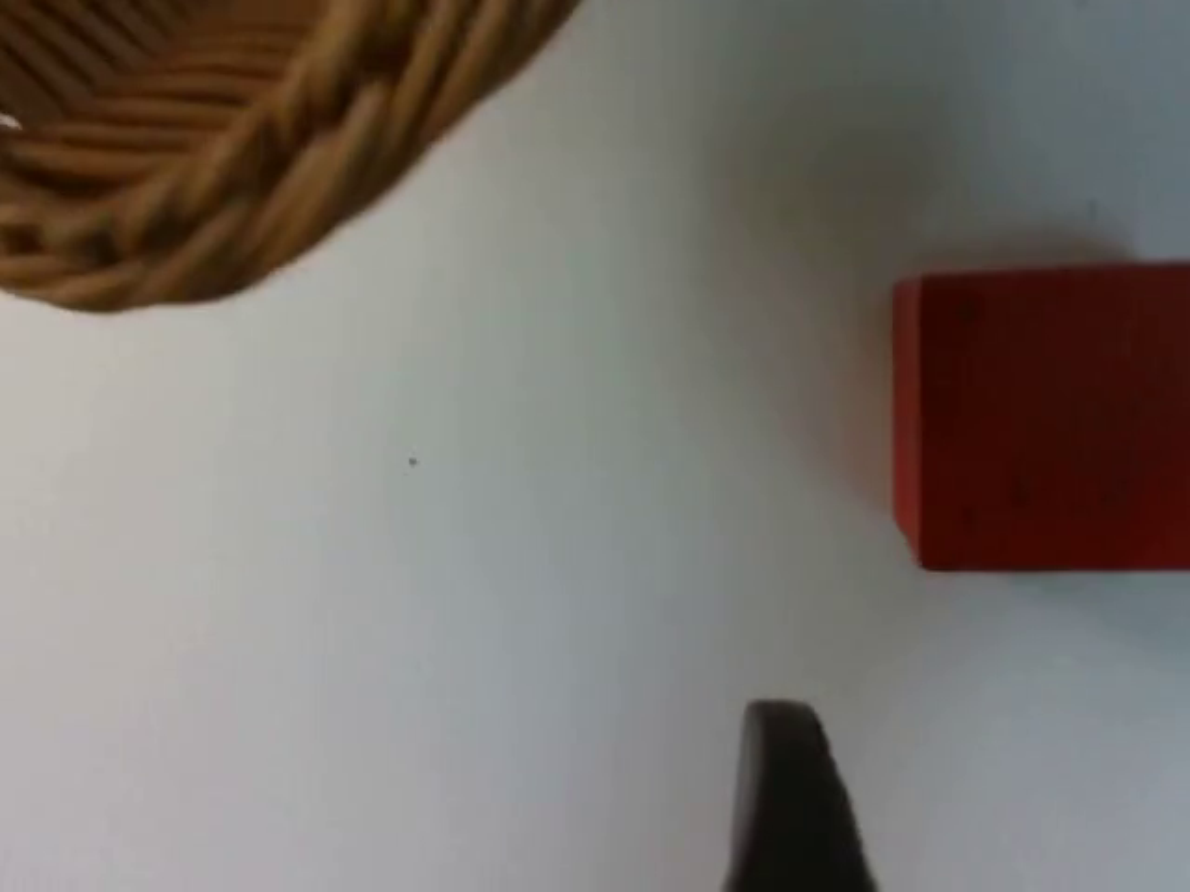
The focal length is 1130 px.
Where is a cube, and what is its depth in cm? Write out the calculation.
Location: (1042, 419)
Edges: (1041, 268), (1041, 569)
Span in pixels = 569 - 268 = 301 px
Physical span ~ 4.7 cm
Distance = focal length * physical span / span in pixels = 1130 * 4.7 / 301 = 17.6 cm
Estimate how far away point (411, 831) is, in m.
0.26
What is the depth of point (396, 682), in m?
0.25
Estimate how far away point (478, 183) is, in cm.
23.8
